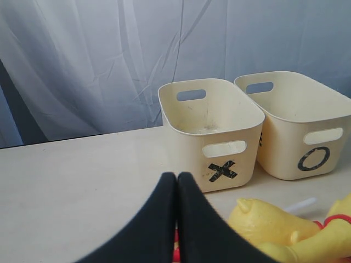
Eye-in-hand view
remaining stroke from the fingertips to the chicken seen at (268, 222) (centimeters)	16.4
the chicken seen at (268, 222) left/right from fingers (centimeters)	right 11.3
